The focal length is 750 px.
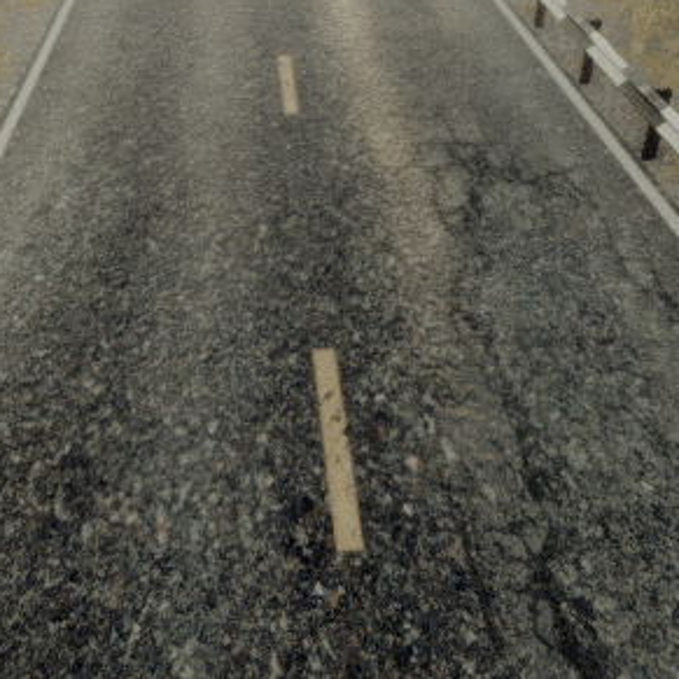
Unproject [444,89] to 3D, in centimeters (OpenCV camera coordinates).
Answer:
(136, -327, 940)

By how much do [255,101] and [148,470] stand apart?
5.57 meters

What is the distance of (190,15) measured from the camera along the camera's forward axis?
37.8 ft

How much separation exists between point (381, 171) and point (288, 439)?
12.0 ft

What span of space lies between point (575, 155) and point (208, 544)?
589cm

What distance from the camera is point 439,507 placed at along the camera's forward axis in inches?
200

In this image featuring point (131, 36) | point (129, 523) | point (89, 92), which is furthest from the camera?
point (131, 36)

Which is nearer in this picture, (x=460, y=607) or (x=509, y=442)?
(x=460, y=607)

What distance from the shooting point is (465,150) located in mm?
8308

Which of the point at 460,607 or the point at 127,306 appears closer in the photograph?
the point at 460,607

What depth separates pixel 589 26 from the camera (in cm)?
892

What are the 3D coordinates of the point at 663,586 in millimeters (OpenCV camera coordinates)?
(1933, 1442, 4711)

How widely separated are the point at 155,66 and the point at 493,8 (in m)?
5.47

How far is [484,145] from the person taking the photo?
839 centimetres

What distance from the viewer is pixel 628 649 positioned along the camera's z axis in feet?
14.6

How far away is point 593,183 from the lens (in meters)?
7.87

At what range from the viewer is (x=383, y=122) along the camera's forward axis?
8776 millimetres

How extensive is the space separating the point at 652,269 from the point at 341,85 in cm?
474

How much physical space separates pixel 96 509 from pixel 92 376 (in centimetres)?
126

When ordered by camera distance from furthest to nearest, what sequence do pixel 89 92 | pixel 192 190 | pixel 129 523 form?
pixel 89 92 > pixel 192 190 > pixel 129 523

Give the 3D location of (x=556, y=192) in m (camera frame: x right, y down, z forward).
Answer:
(2.26, -1.57, 7.72)

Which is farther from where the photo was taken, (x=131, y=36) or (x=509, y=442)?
(x=131, y=36)

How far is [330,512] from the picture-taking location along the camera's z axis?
508 centimetres
